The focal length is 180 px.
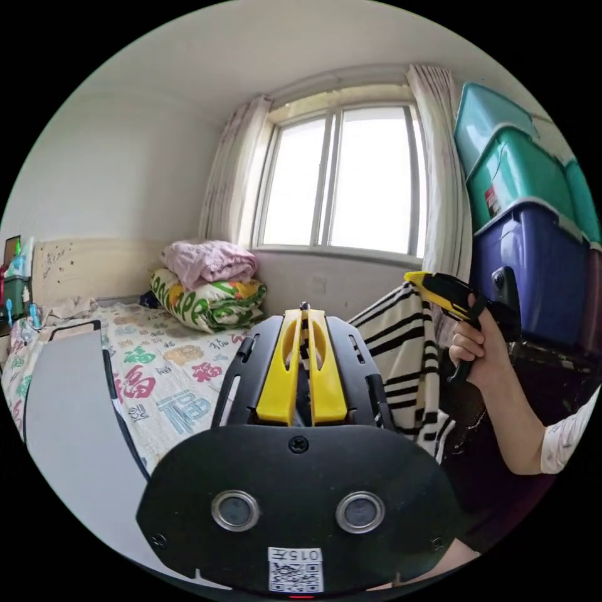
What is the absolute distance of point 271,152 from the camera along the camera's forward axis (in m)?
2.157

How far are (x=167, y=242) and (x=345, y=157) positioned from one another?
9.722 feet

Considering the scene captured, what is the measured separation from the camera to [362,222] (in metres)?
1.831

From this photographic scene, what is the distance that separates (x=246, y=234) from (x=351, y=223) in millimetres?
1466

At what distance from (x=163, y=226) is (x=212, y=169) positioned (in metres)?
1.272

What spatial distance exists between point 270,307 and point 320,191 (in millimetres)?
1588

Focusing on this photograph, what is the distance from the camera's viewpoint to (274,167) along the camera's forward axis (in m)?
2.256

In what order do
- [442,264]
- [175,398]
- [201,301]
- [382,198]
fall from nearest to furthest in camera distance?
1. [175,398]
2. [442,264]
3. [201,301]
4. [382,198]

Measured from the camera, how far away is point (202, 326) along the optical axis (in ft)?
4.744

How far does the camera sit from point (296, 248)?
200.3cm

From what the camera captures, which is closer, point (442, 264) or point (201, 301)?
point (442, 264)

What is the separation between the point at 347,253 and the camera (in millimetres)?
1639

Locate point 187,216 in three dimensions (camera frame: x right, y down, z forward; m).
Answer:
(-1.970, -1.567, 2.400)

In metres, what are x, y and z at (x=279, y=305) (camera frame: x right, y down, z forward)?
(-0.270, -0.032, 2.066)

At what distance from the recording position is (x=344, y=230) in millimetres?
1944

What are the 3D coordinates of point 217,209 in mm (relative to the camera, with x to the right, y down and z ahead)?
(-1321, -1528, 2285)

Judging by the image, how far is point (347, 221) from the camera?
190.3cm

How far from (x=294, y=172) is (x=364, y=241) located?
1.486m

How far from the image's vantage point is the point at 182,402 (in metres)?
0.653

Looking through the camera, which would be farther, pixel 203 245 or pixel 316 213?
pixel 316 213

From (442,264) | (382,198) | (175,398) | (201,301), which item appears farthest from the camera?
(382,198)

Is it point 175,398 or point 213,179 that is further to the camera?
point 213,179

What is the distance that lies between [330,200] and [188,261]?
5.710ft
